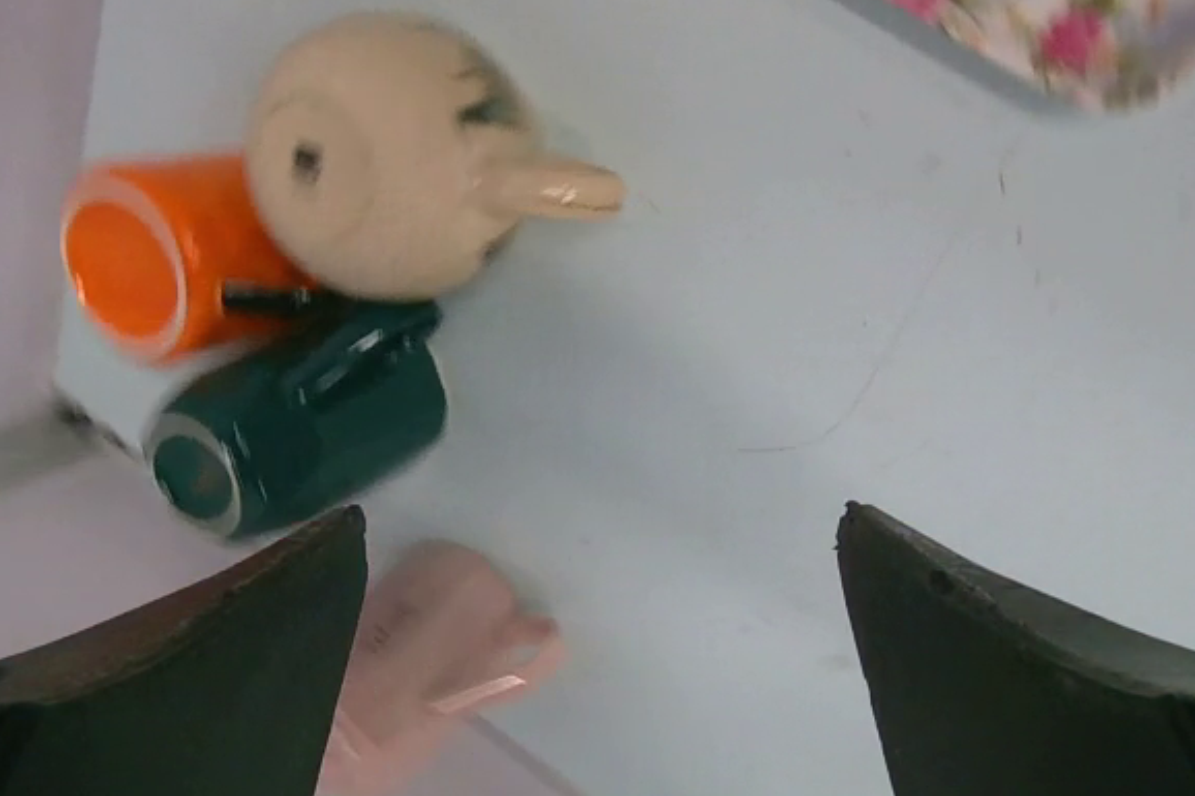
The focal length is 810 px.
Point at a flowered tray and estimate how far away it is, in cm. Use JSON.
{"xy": [1098, 13], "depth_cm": 24.5}
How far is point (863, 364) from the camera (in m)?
0.310
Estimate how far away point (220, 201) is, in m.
0.323
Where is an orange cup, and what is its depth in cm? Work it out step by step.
Position in the image: (158, 234)
Edges: (159, 160), (206, 347)
Size in the image = √((206 − 159)² + (347 − 160)²) = 193 px
Actual size ≈ 7.6 cm
Distance = focal length × actual size ÷ size in the image = 810 × 7.6 ÷ 193 = 31.9 cm
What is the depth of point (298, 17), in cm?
35.2
